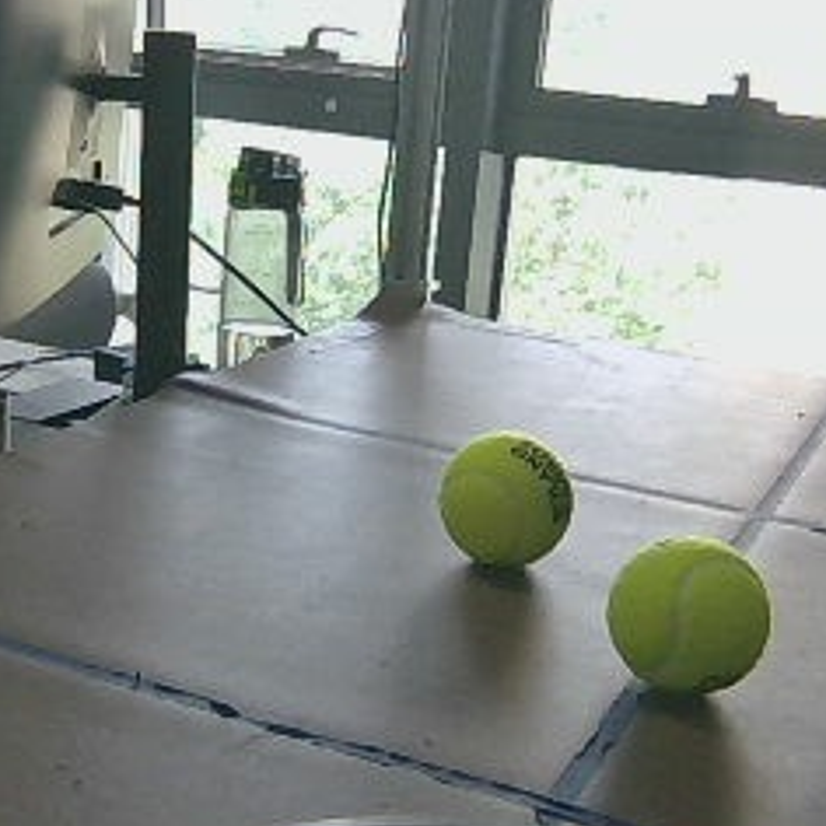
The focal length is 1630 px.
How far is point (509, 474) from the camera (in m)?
0.801
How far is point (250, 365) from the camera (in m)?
1.196
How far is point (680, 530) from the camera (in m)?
0.904
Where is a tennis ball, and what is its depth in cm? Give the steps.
Location: (687, 610)
Opposite edges: (607, 616), (768, 616)
Span in pixels = 768 - 607 = 161 px
True span ~ 6.6 cm
Distance from the camera = focal length * true span / span in pixels = 1630 * 6.6 / 161 = 66.8 cm
